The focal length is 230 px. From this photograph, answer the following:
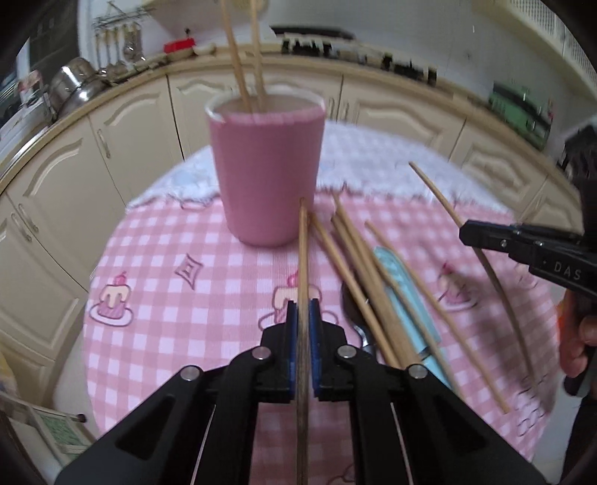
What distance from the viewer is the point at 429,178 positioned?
27.7 cm

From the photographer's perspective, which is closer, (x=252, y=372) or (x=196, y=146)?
(x=252, y=372)

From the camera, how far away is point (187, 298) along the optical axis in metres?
0.155

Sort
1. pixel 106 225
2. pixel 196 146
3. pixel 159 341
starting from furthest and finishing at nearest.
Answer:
pixel 196 146, pixel 106 225, pixel 159 341

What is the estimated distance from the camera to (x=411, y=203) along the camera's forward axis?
0.241 m

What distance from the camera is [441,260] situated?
0.195 meters

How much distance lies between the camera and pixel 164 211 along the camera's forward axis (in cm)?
20.8

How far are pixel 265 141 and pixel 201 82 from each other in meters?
0.945

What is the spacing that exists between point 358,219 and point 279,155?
118mm

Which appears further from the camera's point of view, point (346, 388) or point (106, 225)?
point (106, 225)

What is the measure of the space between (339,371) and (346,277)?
101 millimetres

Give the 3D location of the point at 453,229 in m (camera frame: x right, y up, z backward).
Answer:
(0.177, 0.023, -0.223)

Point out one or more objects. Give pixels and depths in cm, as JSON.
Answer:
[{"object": "dark spoon bowl", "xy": [350, 305], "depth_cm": 16.1}, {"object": "pink gingham tablecloth", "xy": [186, 310], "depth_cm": 15.0}, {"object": "light blue handled utensil", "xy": [406, 299], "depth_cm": 16.0}, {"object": "pink cup", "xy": [265, 170], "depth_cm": 13.2}, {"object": "chopstick", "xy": [304, 245], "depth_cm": 15.3}]

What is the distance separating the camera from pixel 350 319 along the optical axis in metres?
0.155

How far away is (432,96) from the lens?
478 millimetres

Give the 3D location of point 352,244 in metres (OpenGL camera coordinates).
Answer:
(0.041, 0.005, -0.182)

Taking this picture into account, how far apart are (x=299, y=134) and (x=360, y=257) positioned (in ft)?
0.335

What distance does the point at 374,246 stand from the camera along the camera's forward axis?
0.199 m
